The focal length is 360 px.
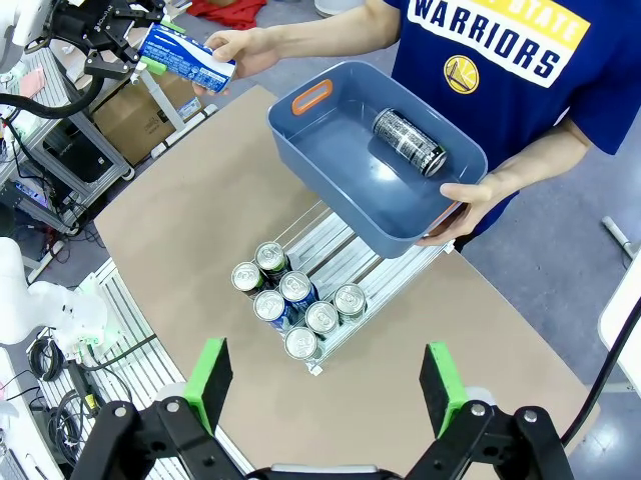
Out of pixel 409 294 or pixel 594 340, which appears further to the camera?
pixel 594 340

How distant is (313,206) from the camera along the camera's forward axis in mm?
783

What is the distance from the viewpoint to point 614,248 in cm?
144.7

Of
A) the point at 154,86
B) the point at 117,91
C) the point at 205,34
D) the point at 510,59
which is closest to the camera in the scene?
the point at 510,59

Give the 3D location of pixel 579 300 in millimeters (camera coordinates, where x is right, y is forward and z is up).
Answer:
(1254, 1410, -250)

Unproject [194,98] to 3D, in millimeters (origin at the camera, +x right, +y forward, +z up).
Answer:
(-735, 1904, 884)

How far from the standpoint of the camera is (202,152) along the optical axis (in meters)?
0.87

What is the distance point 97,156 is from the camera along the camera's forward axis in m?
1.79

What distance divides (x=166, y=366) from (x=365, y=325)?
1.697ft

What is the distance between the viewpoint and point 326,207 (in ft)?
2.56

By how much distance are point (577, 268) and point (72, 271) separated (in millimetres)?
2775

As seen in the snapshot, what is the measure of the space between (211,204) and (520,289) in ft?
4.53

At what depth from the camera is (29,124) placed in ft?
3.96

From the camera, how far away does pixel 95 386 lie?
0.82 meters

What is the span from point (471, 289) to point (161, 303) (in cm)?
66.6

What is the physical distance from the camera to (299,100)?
52.3 centimetres

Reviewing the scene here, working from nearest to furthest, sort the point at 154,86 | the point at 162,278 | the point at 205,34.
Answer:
1. the point at 162,278
2. the point at 154,86
3. the point at 205,34

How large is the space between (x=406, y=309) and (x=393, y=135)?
344 millimetres

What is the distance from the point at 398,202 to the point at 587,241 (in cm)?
157.7

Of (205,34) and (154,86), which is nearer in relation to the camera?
(154,86)

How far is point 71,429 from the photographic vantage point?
0.77m

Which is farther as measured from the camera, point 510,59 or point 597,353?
point 597,353

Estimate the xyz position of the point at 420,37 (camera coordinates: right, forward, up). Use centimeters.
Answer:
(16.3, 50.0, 34.4)
